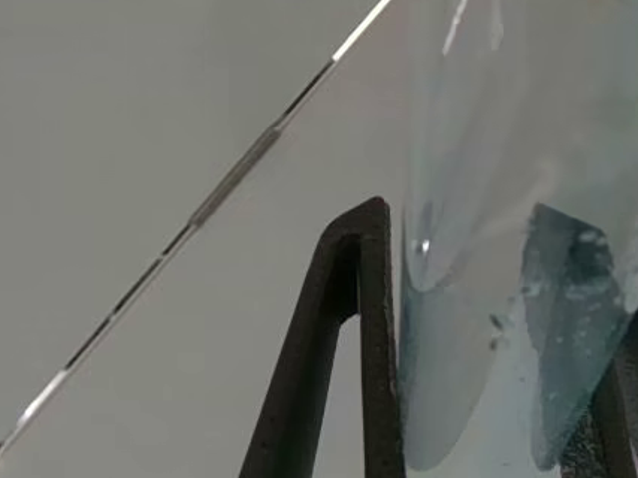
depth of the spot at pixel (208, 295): 34 cm.
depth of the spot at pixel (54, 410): 34 cm.
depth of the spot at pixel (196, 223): 34 cm.
